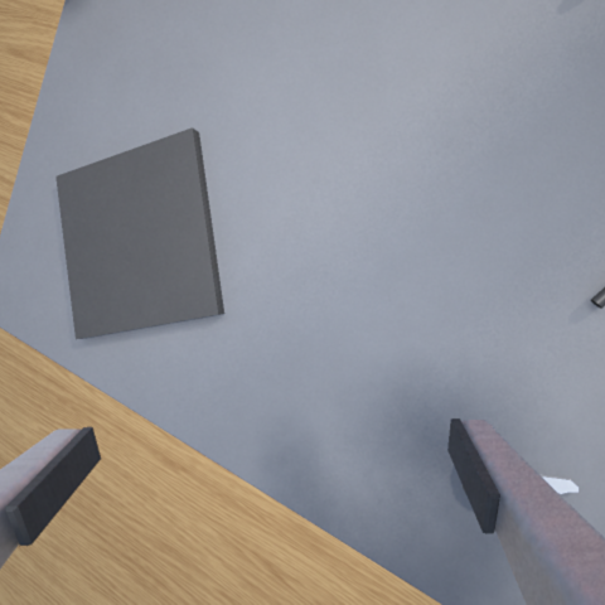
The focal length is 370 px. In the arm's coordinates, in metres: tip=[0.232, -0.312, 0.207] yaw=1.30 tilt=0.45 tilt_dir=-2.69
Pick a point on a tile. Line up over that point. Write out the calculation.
Tile: pixel (140, 238)
Spot straight below the gripper: (378, 358)
Error right in the image ≈ -0.142 m
Error up in the image ≈ 0.068 m
Image right, in the arm's axes = (cos(yaw), sin(yaw)) = (cos(1.30), sin(1.30)) = (0.267, 0.964)
Image up, in the arm's axes = (-sin(yaw), cos(yaw)) = (-0.964, 0.267)
Move = error right * image right + error up * image up = -0.142 * (0.267, 0.964) + 0.068 * (-0.964, 0.267) = (-0.103, -0.119) m
New position = tip + move = (0.232, -0.312) + (-0.103, -0.119) = (0.129, -0.431) m
Length of the move = sqrt((-0.103)^2 + (-0.119)^2) = 0.157 m
Already lined up (within 0.02 m)? 0.157 >= 0.02, so no
